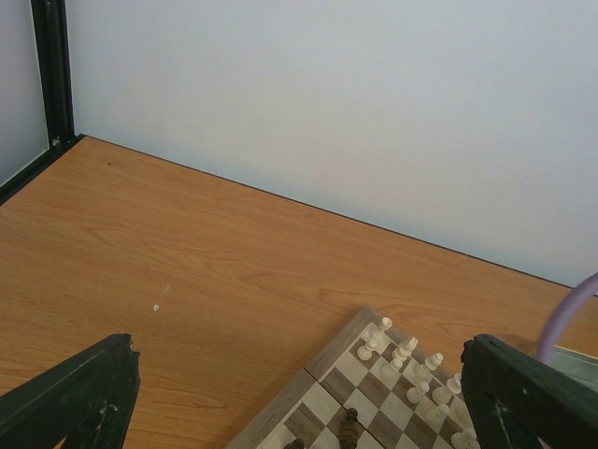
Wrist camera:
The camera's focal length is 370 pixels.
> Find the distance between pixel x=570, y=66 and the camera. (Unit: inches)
The depth is 19.9 inches.
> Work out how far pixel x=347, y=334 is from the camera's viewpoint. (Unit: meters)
0.441 meters or so.
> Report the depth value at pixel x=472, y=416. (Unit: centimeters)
Close to 9.0 centimeters.
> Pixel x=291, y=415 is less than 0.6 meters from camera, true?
Yes
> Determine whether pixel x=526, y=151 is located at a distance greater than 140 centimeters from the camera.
No
